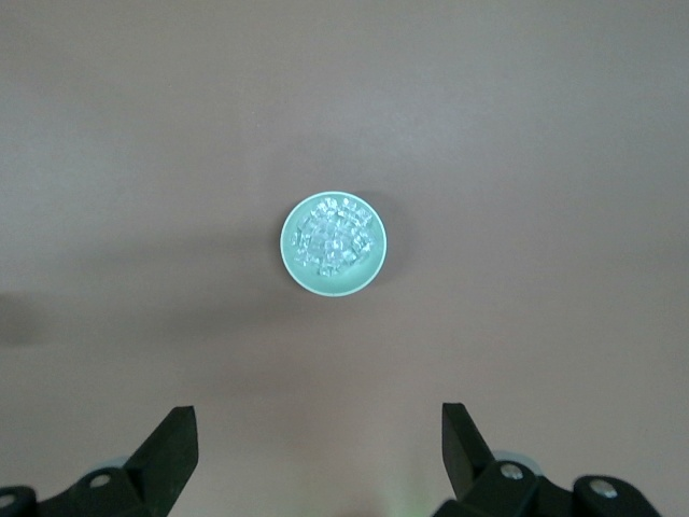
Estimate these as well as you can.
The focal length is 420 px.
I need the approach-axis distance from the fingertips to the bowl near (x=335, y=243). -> 0.399 m
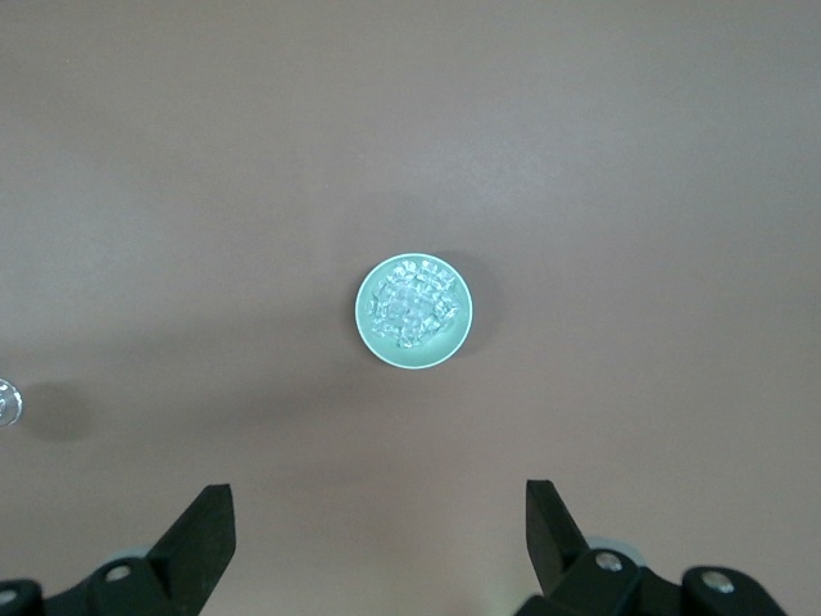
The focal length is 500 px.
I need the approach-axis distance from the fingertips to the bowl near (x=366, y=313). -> 0.432 m
